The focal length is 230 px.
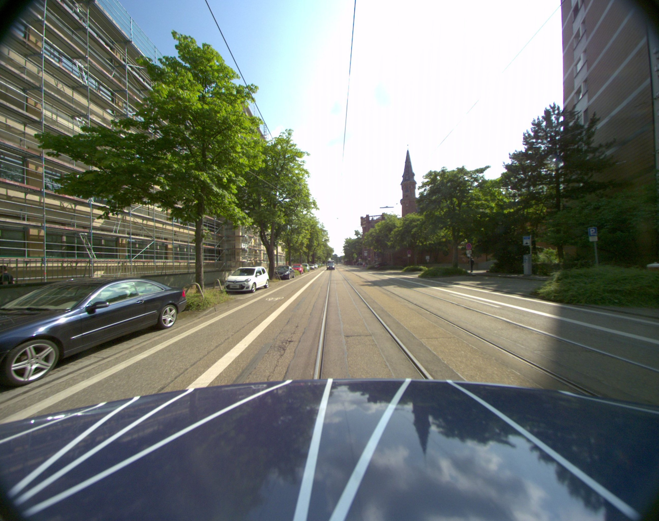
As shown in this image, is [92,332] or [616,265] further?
[616,265]

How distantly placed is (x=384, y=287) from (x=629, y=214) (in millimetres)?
13602

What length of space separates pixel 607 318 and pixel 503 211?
1601 centimetres

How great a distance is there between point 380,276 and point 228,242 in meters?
26.2

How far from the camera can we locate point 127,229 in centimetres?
2049

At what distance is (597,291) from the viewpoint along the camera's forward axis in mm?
7717

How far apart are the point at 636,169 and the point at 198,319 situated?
29103mm

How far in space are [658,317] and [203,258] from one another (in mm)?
34293

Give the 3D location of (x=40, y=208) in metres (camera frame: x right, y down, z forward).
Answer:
(-18.09, -3.42, 14.43)

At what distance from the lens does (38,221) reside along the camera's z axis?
13071 mm

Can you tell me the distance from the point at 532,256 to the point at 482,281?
7799 mm

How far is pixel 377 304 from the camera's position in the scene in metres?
8.65

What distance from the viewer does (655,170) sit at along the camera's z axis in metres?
15.1

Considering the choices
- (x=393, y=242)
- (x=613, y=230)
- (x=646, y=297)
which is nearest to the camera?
(x=646, y=297)

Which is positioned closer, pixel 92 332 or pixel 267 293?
pixel 92 332

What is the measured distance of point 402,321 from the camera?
632 centimetres

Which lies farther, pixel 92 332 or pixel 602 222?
pixel 602 222

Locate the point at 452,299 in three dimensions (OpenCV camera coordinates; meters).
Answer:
(4.98, 1.50, 9.46)

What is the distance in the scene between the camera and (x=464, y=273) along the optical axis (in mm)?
19733

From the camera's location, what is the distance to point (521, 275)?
18.1m

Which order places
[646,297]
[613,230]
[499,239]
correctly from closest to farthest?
1. [646,297]
2. [613,230]
3. [499,239]

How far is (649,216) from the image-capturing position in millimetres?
11895

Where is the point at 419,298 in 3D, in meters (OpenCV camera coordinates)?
(3.74, 1.50, 9.73)
